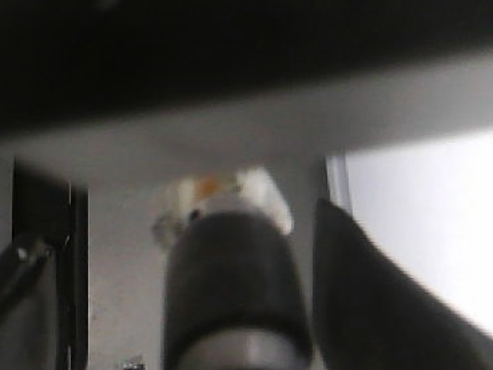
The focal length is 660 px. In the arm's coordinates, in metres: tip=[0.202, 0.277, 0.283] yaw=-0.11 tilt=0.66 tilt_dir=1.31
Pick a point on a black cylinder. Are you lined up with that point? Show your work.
Black cylinder: pixel (234, 314)
Spot straight below the gripper: (191, 278)
Offset right in the picture ≈ 0.004 m
Offset up in the picture ≈ -0.006 m
Picture right, in the arm's axes = (cos(yaw), sin(yaw)) = (cos(-0.11), sin(-0.11)) = (0.994, -0.110)
Picture up, in the arm's axes = (-sin(yaw), cos(yaw)) = (0.110, 0.994)
Move = offset right × picture right + offset up × picture up = 0.004 × (0.994, -0.110) + (-0.006) × (0.110, 0.994) = (0.003, -0.006) m
New position = tip + move = (0.202, 0.277) + (0.003, -0.006) = (0.205, 0.271) m
Distance to move = √(0.003² + (-0.006)²) = 0.007 m
Lined up (within 0.02 m)? 0.007 < 0.02, so yes
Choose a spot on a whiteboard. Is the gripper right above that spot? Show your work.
Whiteboard: pixel (473, 233)
Spot straight below the gripper: (191, 278)
Offset right in the picture ≈ 0.197 m
Offset up in the picture ≈ 0.032 m
Picture right, in the arm's axes = (cos(yaw), sin(yaw)) = (cos(-0.11), sin(-0.11)) = (0.994, -0.110)
Picture up, in the arm's axes = (-sin(yaw), cos(yaw)) = (0.110, 0.994)
Move = offset right × picture right + offset up × picture up = 0.197 × (0.994, -0.110) + 0.032 × (0.110, 0.994) = (0.199, 0.010) m
New position = tip + move = (0.202, 0.277) + (0.199, 0.010) = (0.401, 0.287) m
Distance to move = √(0.199² + 0.010²) = 0.199 m
Lined up (within 0.02 m)? 0.199 ≥ 0.02, so no
